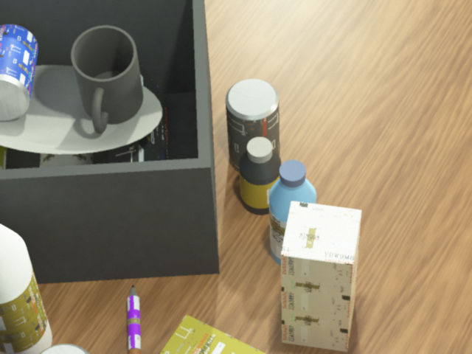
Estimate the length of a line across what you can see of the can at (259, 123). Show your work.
Real size ≈ 6.4 cm
Opposite edges: (227, 125), (279, 122)
Size in the image = √((279 − 227)² + (125 − 122)²) = 52 px
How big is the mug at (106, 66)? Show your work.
Real size ≈ 12.5 cm
Opposite edges: (96, 26), (121, 123)
Size in the image = √((121 − 96)² + (123 − 26)²) = 100 px
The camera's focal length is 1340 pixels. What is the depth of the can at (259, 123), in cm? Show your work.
Depth = focal length × real size / size in the image = 1340 × 6.4 / 52 = 164.9 cm
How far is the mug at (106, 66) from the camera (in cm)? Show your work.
Depth = focal length × real size / size in the image = 1340 × 12.5 / 100 = 167.5 cm
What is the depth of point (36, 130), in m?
1.582
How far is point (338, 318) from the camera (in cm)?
150.4
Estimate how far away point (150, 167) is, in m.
1.456
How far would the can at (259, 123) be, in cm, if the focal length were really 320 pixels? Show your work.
Depth = focal length × real size / size in the image = 320 × 6.4 / 52 = 39.4 cm
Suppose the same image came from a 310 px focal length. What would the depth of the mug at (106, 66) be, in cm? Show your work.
Depth = focal length × real size / size in the image = 310 × 12.5 / 100 = 38.8 cm
